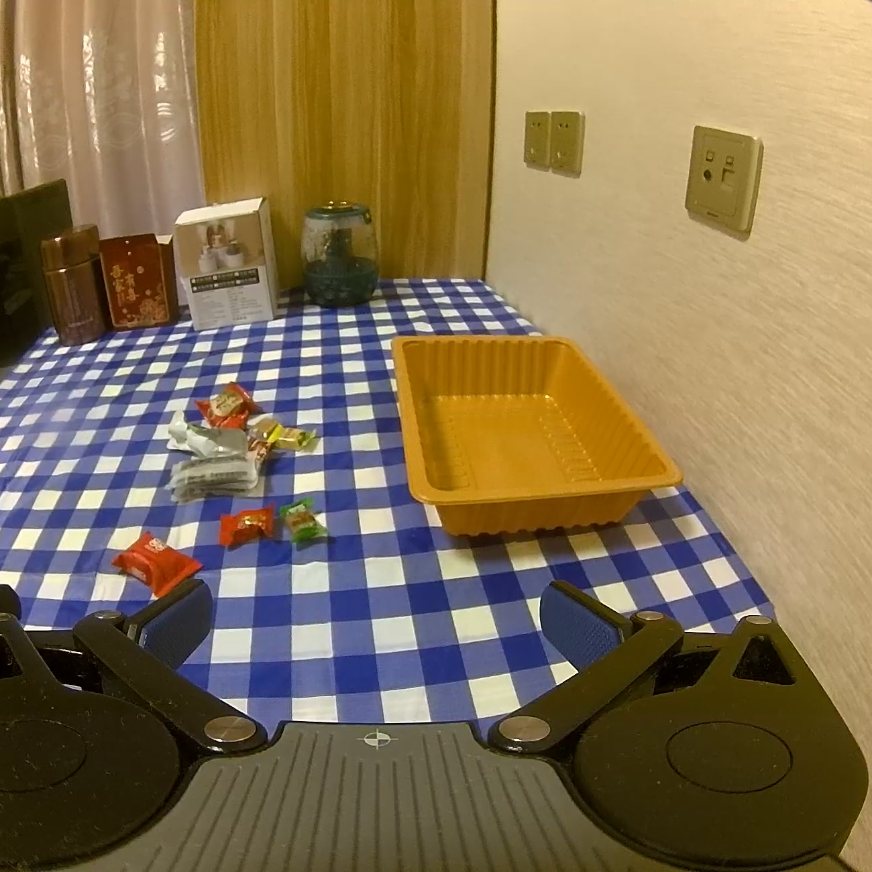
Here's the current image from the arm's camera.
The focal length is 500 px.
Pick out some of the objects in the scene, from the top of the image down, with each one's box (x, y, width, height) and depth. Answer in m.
white cardboard box: [174, 198, 106, 132]; 0.701 m
glass jar: [301, 201, 77, 106]; 0.729 m
brown metal canister: [41, 225, 68, 120]; 0.687 m
orange plastic basket: [392, 336, 290, 199]; 0.500 m
red snack packet: [196, 382, 62, 47]; 0.515 m
clear plastic packet: [167, 411, 82, 46]; 0.473 m
clear plastic packet: [168, 451, 91, 52]; 0.422 m
green candy packet: [279, 497, 48, 47]; 0.384 m
red snack packet: [219, 504, 55, 43]; 0.383 m
red snack packet: [112, 532, 90, 66]; 0.346 m

